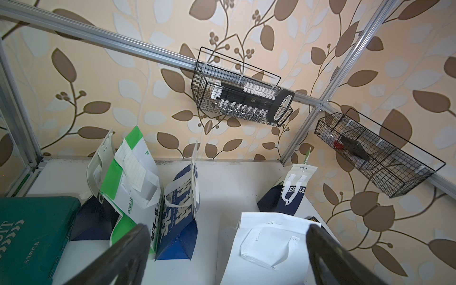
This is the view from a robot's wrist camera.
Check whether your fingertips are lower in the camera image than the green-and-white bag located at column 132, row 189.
Yes
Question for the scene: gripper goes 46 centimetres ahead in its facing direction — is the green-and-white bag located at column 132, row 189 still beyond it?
No
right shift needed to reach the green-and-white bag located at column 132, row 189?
No
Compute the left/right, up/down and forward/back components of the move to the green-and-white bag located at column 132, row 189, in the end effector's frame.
22.2 centimetres to the left, 17.1 centimetres down and 22.2 centimetres forward
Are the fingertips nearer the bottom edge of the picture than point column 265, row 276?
No
